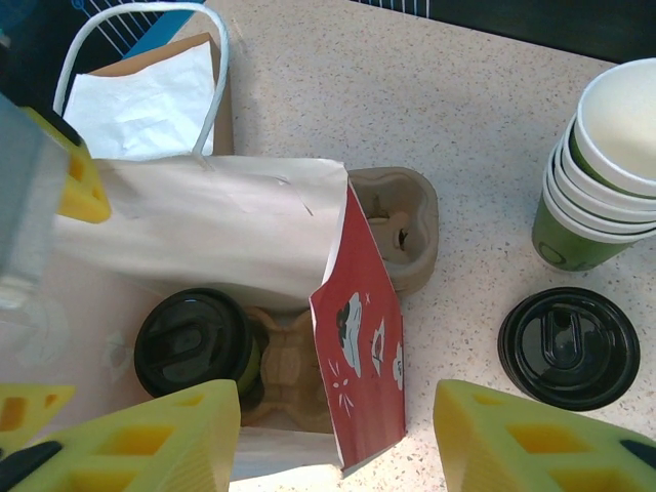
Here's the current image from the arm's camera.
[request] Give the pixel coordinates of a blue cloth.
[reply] I can't spot any blue cloth.
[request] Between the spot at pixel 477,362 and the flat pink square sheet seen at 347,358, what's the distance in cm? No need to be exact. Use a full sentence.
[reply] No flat pink square sheet in view, so I can't say.
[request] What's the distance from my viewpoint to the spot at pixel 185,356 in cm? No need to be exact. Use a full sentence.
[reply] From the viewpoint of this photo, the spot at pixel 185,356 is 29 cm away.
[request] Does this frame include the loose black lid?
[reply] yep
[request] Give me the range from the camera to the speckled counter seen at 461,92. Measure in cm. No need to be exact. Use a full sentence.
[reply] The speckled counter seen at 461,92 has a depth from the camera of 48 cm.
